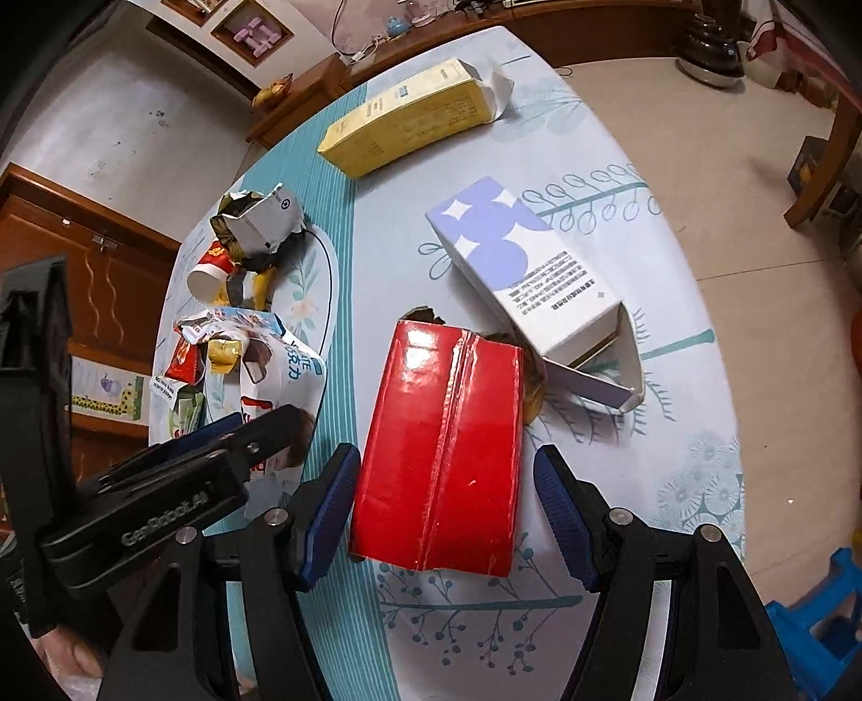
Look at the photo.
object width the red carton = 54 mm
the red carton camera range = 109 mm
closer one (the white-and-purple box at (531, 275), the yellow box at (409, 116)) = the white-and-purple box
